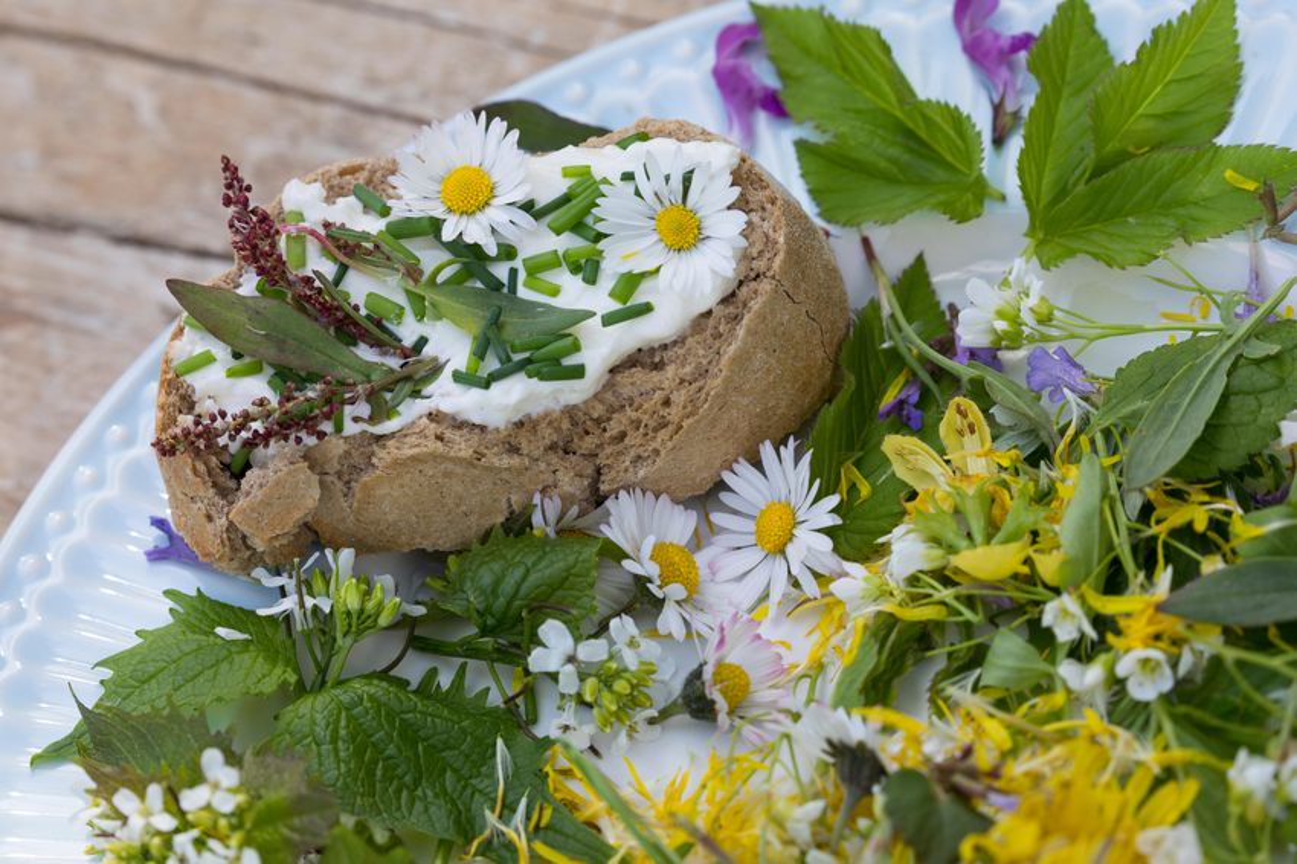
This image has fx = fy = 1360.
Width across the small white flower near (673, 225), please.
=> Maybe 22 mm.
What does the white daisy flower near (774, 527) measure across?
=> Maybe 25 mm.
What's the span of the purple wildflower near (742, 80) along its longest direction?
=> around 20 mm
